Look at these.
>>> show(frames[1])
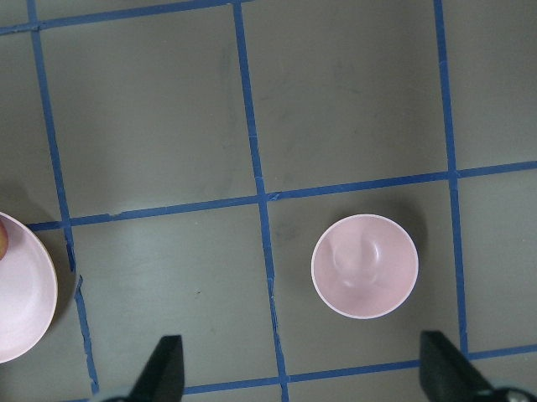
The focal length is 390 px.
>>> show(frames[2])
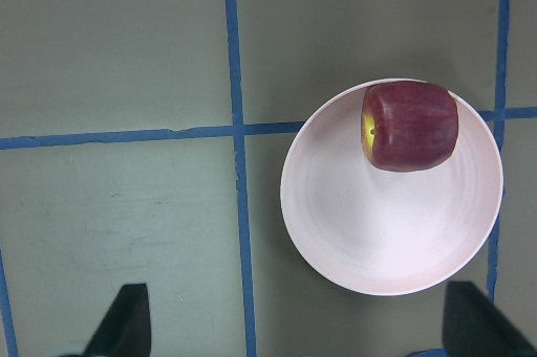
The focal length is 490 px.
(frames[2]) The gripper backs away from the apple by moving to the left.
